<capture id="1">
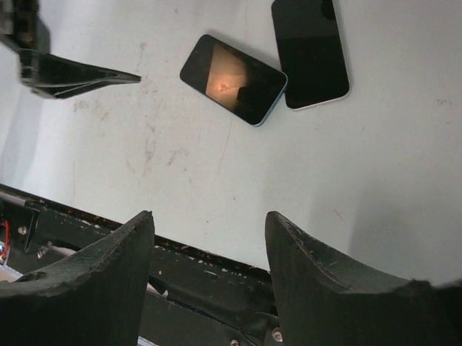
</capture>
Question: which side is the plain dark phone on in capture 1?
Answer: right

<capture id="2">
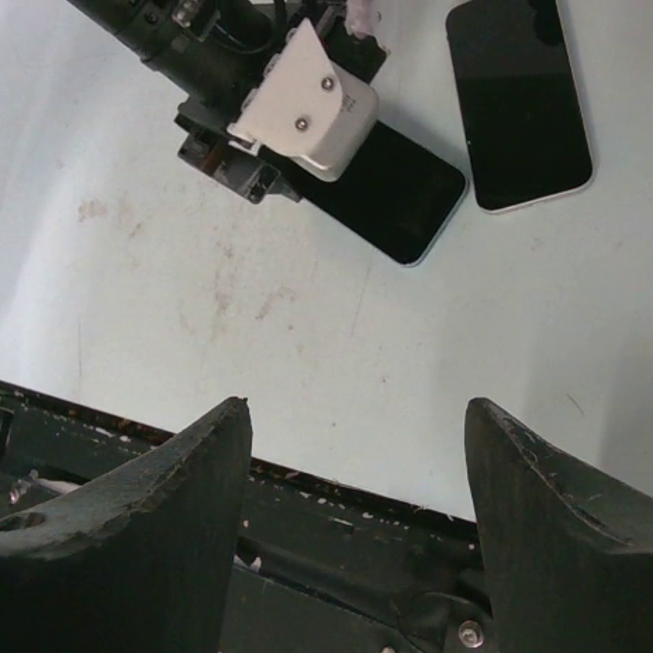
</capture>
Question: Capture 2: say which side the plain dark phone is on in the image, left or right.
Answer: right

